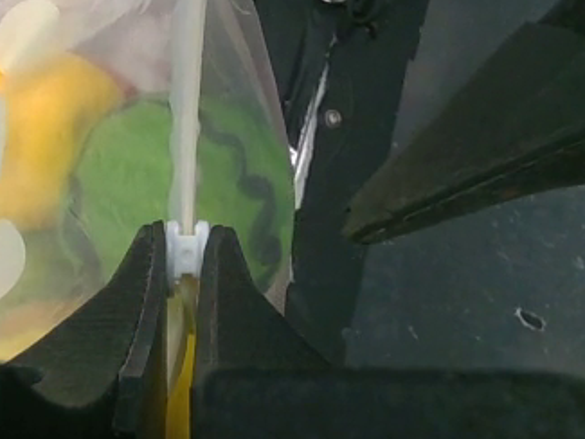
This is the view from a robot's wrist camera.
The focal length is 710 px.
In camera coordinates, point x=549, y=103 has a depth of 12.6 cm.
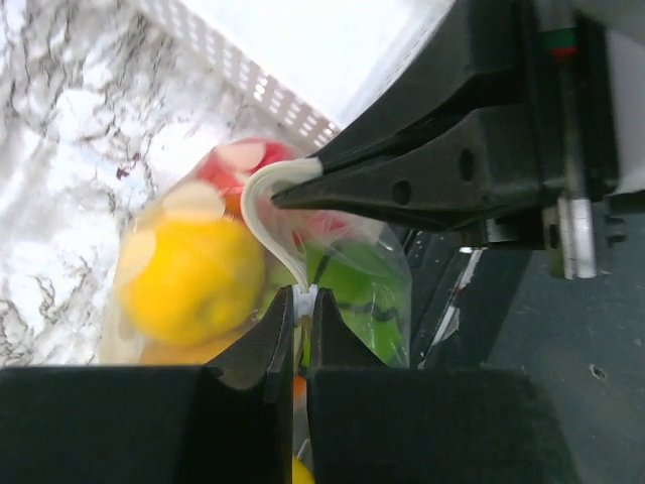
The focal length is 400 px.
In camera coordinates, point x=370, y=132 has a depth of 13.3 cm.
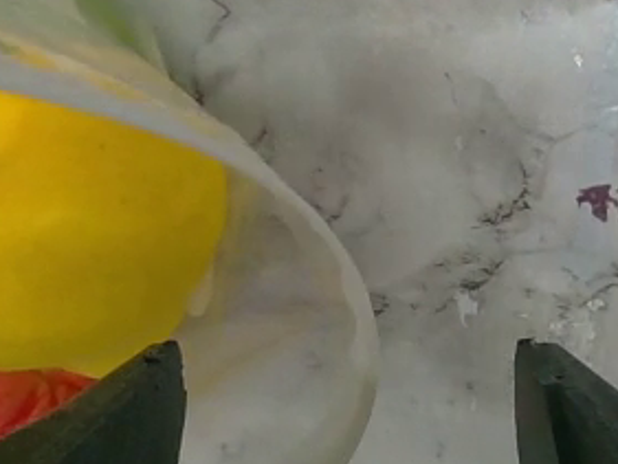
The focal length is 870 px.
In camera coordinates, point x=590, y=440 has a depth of 9.6 cm.
